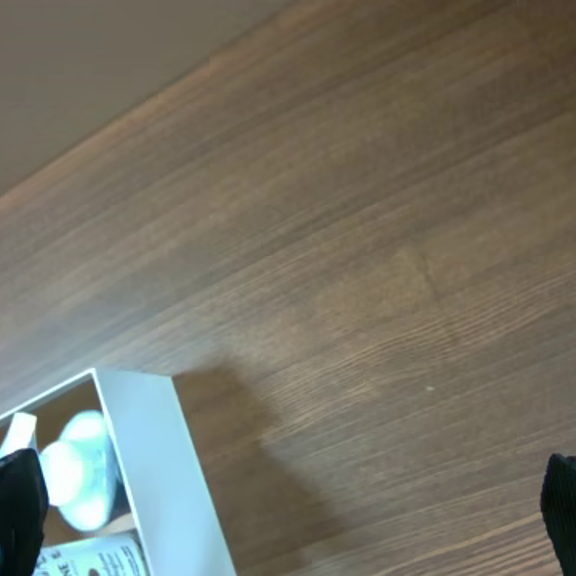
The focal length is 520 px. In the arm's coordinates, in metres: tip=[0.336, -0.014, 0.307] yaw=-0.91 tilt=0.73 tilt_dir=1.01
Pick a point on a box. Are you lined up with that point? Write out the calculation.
Box: pixel (168, 512)
Going straight down, the gripper lands at: (431, 435)
Offset right in the image ≈ -0.183 m
Offset up in the image ≈ -0.055 m
Image right, in the arm's axes = (cos(yaw), sin(yaw)) = (cos(-0.91), sin(-0.91)) = (0.614, -0.790)
Image up, in the arm's axes = (-sin(yaw), cos(yaw)) = (0.790, 0.614)
Move = offset right · image right + offset up · image up = -0.183 · (0.614, -0.790) + (-0.055) · (0.790, 0.614) = (-0.156, 0.111) m
Target = tip + move = (0.336, -0.014) + (-0.156, 0.111) = (0.180, 0.097) m
Length of the move = √((-0.156)² + 0.111²) = 0.191 m
Lined up (within 0.02 m)? 0.191 ≥ 0.02, so no
